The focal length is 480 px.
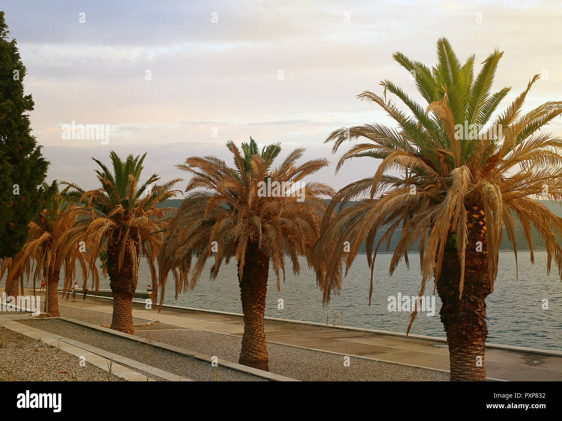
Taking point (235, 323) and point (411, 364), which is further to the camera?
point (235, 323)

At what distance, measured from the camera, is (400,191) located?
10530 millimetres

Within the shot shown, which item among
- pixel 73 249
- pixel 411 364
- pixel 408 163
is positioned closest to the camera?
pixel 408 163

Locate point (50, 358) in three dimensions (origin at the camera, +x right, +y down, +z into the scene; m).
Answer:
(-5.49, 3.52, 11.51)

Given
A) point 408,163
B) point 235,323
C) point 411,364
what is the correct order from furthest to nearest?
point 235,323
point 411,364
point 408,163

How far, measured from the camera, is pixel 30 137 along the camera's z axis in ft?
57.2

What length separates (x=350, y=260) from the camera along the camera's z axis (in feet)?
35.6

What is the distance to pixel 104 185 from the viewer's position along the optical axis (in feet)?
67.5

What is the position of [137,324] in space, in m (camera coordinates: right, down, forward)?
(-7.72, 6.12, 25.99)

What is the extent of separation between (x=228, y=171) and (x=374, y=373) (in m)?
7.68

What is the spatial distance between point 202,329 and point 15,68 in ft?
47.9

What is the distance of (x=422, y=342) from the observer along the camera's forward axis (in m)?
20.6

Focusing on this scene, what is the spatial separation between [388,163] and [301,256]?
6802 millimetres

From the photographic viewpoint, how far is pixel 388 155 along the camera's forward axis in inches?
387

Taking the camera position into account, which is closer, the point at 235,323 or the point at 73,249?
the point at 73,249

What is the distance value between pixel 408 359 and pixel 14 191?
48.9ft

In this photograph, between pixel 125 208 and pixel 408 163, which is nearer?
pixel 408 163

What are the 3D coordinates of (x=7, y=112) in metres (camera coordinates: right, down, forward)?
(-9.38, -3.38, 16.60)

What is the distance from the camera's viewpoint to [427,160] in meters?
11.1

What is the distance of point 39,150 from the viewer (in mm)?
17738

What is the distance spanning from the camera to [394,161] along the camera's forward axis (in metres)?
10.3

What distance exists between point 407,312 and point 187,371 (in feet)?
142

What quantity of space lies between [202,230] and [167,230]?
11.5 ft
